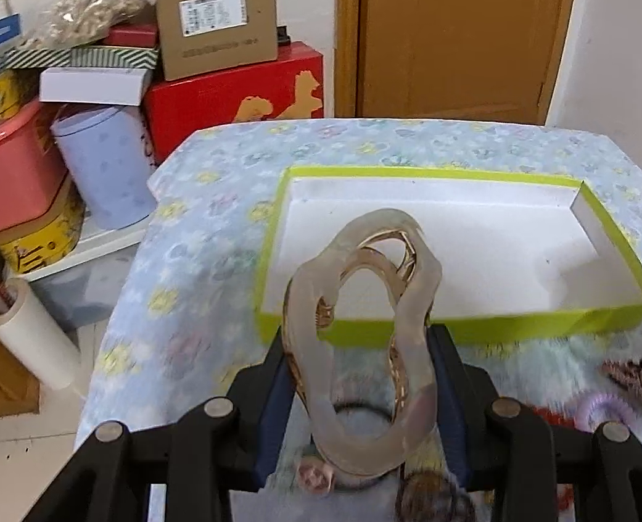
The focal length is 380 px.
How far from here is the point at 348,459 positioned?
0.090m

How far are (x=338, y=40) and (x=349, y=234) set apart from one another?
919 mm

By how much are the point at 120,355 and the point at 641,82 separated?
1.520 metres

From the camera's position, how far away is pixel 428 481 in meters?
0.163

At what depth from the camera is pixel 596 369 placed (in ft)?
0.643

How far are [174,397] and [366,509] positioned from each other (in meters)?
0.124

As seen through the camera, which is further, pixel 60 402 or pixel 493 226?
pixel 60 402

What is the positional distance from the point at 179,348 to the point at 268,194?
16.7cm

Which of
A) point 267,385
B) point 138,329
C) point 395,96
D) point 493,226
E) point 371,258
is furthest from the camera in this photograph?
point 395,96

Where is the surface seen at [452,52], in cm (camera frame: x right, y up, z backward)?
(38.1, 62.2, -95.8)

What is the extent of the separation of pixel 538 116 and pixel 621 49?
46.6cm

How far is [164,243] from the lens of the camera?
11.77 inches

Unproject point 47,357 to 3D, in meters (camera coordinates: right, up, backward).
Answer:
(-0.605, -0.220, -0.656)

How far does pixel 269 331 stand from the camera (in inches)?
8.65

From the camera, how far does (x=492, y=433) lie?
68mm

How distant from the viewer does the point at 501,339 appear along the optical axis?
21.6 centimetres

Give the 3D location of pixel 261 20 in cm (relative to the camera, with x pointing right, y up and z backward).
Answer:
(-13.4, 48.2, -65.3)

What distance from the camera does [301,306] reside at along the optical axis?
11.5 cm

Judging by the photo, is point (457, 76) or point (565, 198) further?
point (457, 76)

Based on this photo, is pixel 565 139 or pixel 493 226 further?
pixel 565 139

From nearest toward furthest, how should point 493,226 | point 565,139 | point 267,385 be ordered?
1. point 267,385
2. point 493,226
3. point 565,139

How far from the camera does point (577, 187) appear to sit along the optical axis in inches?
11.60

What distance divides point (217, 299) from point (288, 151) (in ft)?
0.662
